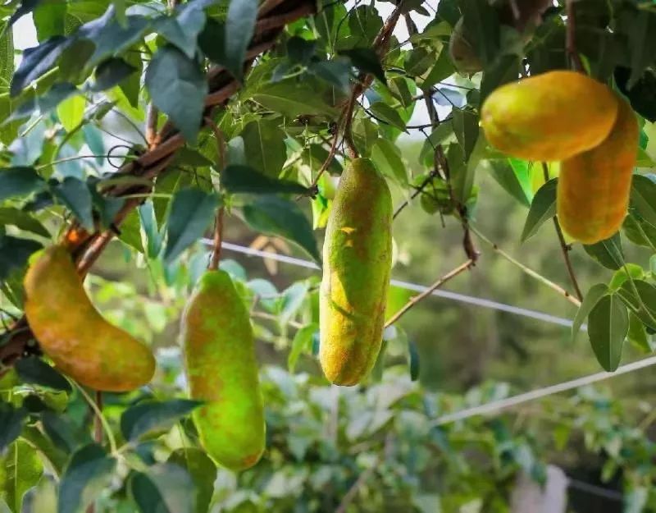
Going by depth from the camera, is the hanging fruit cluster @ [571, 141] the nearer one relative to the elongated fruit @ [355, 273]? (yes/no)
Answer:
Yes
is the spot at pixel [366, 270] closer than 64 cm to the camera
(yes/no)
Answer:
No
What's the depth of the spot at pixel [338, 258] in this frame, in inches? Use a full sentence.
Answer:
The spot at pixel [338, 258] appears at a camera distance of 38.4 in.
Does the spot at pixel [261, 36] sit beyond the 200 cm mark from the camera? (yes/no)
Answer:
No
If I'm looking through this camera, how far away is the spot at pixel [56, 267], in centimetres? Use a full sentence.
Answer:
From the lens, the spot at pixel [56, 267] is about 86.5 cm away.
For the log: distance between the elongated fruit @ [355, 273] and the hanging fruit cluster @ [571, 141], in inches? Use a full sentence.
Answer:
The straight-line distance between the elongated fruit @ [355, 273] and the hanging fruit cluster @ [571, 141] is 9.1 in.
